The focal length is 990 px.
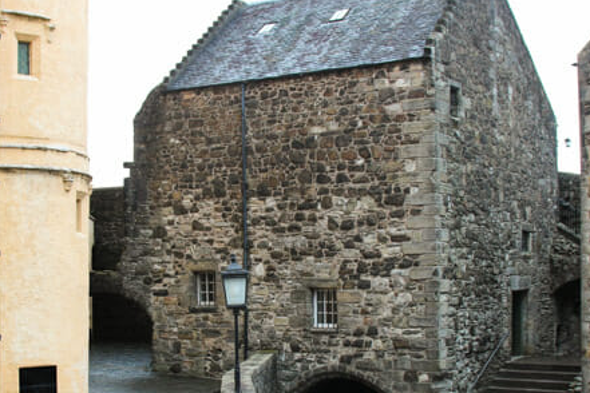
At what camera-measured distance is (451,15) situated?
19247mm

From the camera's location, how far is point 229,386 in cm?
1414

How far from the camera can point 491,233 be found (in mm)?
20533

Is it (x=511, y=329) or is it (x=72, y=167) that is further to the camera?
(x=511, y=329)

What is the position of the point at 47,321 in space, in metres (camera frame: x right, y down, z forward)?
(-3.91, 1.98, 15.86)

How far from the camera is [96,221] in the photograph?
88.3 ft

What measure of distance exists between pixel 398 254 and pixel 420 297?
3.03 ft

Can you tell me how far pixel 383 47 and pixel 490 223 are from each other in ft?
14.4

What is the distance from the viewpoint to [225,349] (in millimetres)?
20964

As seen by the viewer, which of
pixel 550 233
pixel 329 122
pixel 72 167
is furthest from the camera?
pixel 550 233

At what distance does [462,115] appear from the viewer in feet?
63.5

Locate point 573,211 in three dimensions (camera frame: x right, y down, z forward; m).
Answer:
(7.15, 0.40, 25.03)

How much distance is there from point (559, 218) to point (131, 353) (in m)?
11.8

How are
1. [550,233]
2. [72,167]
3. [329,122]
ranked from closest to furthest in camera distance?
[72,167] < [329,122] < [550,233]

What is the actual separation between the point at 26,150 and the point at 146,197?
21.2 ft

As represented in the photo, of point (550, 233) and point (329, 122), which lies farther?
point (550, 233)

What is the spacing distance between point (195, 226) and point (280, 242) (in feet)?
7.41

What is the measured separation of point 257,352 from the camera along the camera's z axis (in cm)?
1994

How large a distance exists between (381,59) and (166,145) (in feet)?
18.4

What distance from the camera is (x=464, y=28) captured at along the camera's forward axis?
19.8m

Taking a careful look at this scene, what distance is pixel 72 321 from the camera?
1625 centimetres

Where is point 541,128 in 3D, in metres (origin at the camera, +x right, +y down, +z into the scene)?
(5.95, -1.63, 23.61)

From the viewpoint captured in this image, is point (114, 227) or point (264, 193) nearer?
point (264, 193)
